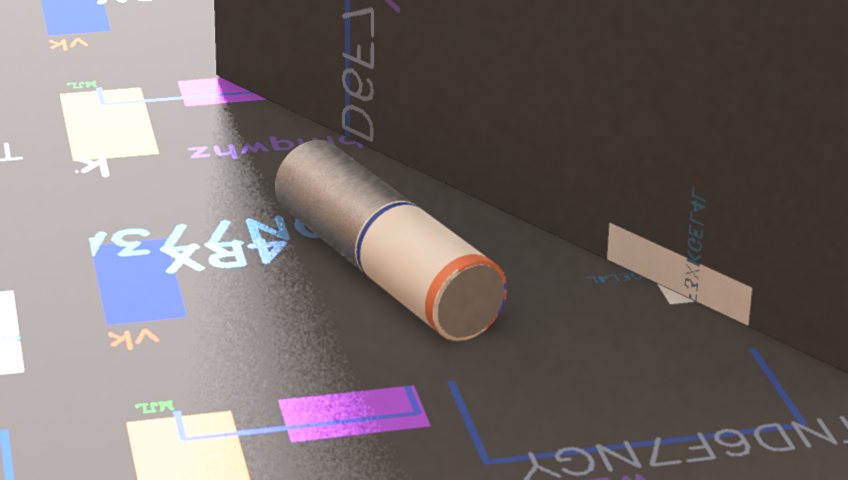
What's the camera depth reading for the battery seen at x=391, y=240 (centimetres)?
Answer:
46.2 centimetres.
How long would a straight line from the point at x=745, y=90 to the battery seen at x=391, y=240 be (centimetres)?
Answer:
7.9 centimetres.
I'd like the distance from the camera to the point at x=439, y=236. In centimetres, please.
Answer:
45.8 centimetres.
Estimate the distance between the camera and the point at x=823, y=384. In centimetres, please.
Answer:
44.5 centimetres.
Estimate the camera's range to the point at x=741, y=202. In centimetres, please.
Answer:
45.3 centimetres.
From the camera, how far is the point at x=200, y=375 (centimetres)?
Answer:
44.4 centimetres.
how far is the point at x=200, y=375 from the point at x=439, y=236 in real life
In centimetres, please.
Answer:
5.7 centimetres.
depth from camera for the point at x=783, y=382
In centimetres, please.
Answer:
44.5 centimetres.
